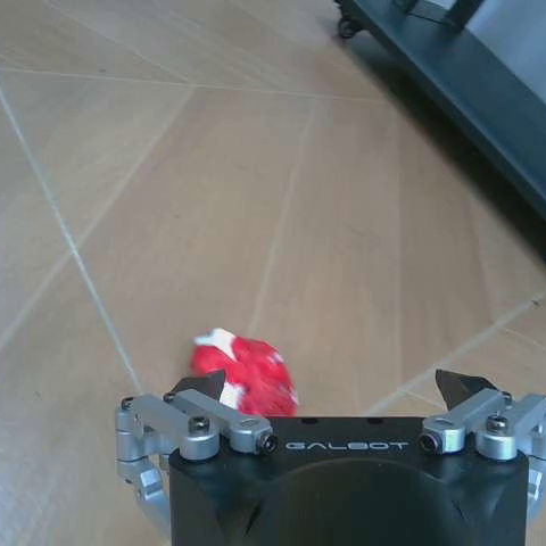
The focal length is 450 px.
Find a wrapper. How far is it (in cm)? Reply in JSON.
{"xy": [243, 366], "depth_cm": 28.9}
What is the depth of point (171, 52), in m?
0.527
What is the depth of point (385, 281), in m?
0.468
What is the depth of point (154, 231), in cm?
36.0
